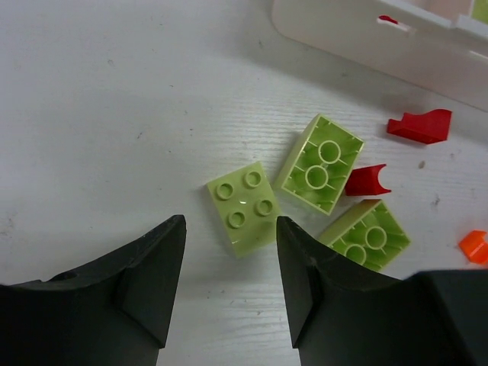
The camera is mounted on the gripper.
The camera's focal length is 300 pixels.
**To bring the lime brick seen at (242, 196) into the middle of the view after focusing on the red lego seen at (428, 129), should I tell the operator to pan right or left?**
left

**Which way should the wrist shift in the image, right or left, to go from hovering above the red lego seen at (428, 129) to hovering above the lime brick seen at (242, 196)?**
left

